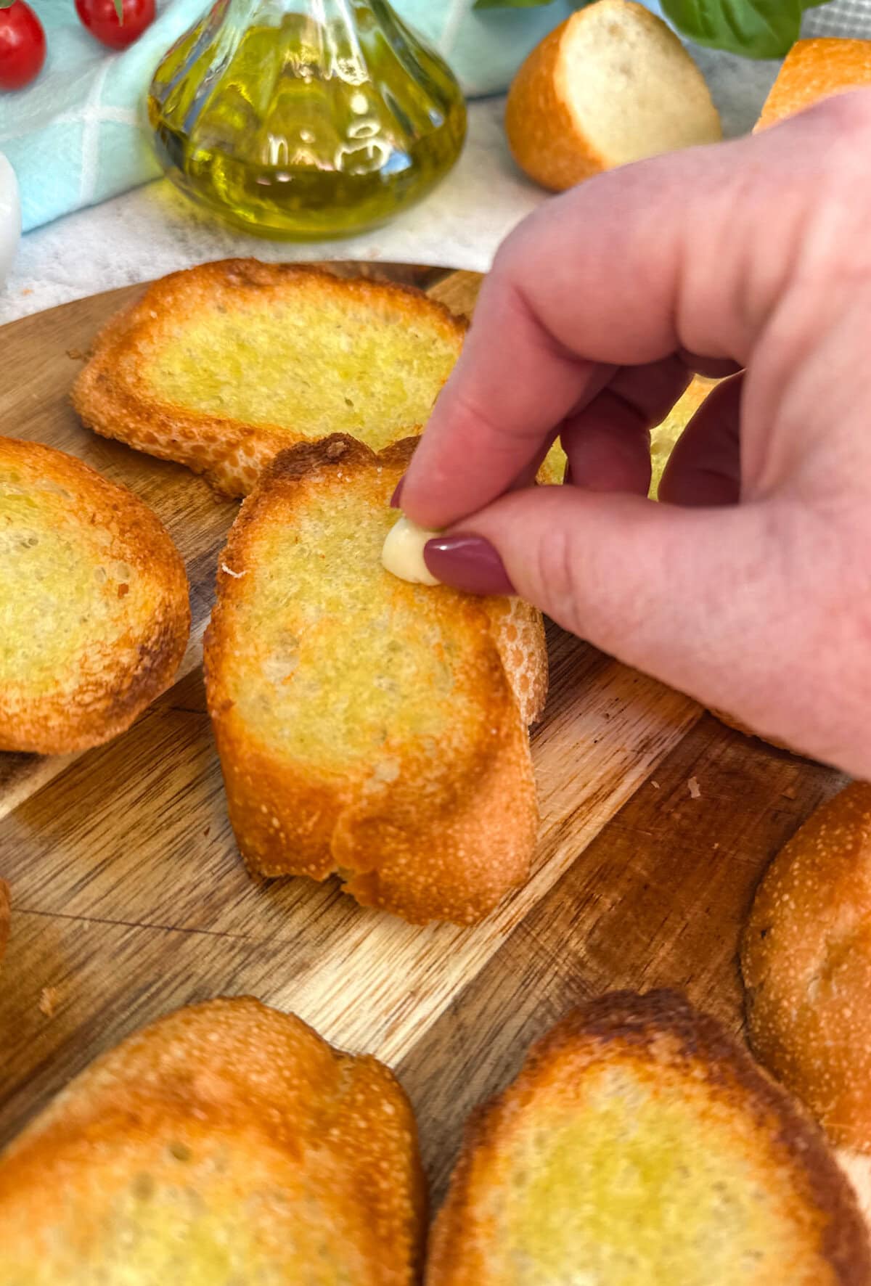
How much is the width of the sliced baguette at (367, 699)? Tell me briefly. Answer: I'd put it at 5.0 centimeters.
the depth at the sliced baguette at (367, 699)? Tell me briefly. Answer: About 25.1 centimeters from the camera.
